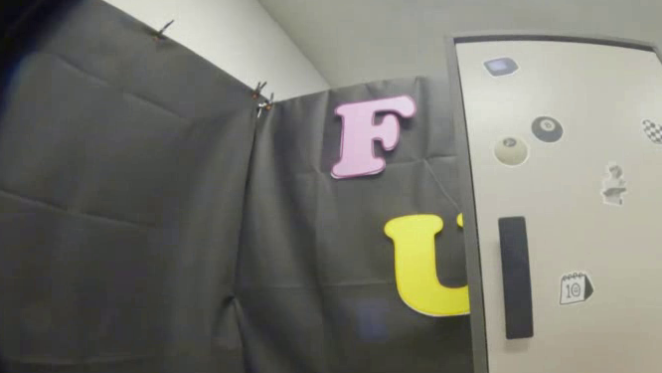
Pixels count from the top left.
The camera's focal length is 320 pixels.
Input: From this vantage point, how far off is the spot at pixel (342,19)? Roughly is fine. Spell it out.
Output: Two thousand ninety-four millimetres
Input: From this vantage point, how far off is the black handle at (514,276)? Roughly is fine. Spell it out.
Output: Two hundred ninety-nine millimetres
Input: From this vantage point, how far off is the tall beige cabinet at (607,276)? Roughly is fine. Spell it out.
Output: Two hundred fifty-nine millimetres
Input: From this vantage point, how far off is the spot at pixel (350,11)? Roughly is fine. Spell it out.
Output: Two thousand two millimetres
Input: From this vantage point, how far off is the spot at pixel (333,298)? Roughly is fine. Spell it out.
Output: Eight hundred fifty-four millimetres
Input: From this vantage point, how far off is the spot at pixel (577,140)? Roughly is fine. Spell it out.
Output: Three hundred thirty-eight millimetres
Input: Which is farther out, the spot at pixel (403,50) or the spot at pixel (348,324)?
Output: The spot at pixel (403,50)
Input: The spot at pixel (586,307) — depth? Roughly is fine. Spell it out.
Output: Two hundred fifty-eight millimetres
